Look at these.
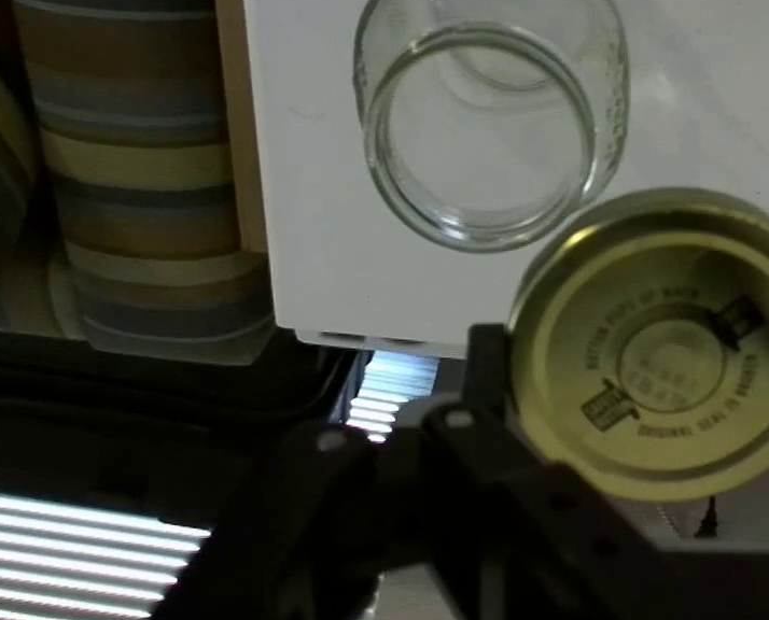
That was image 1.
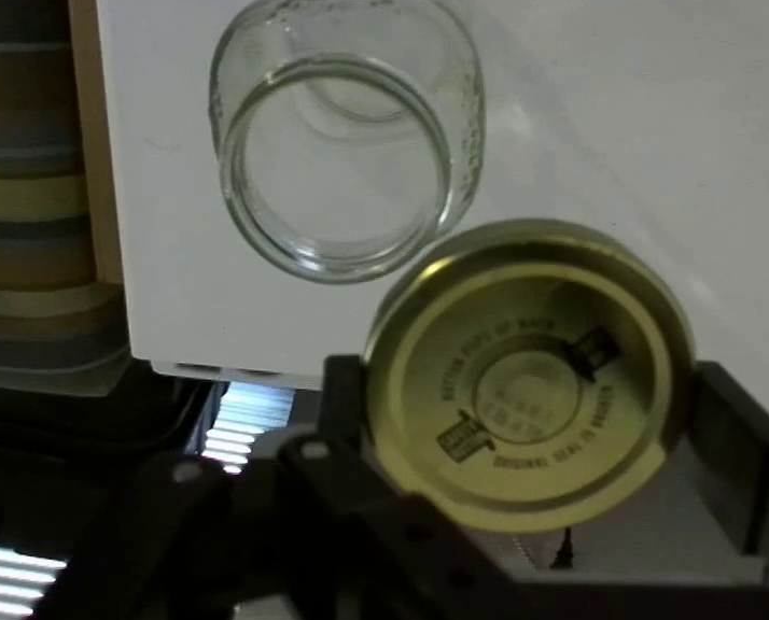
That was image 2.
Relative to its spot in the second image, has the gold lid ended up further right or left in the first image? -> right
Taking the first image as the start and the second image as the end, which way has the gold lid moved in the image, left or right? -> left
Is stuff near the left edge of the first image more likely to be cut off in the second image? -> yes
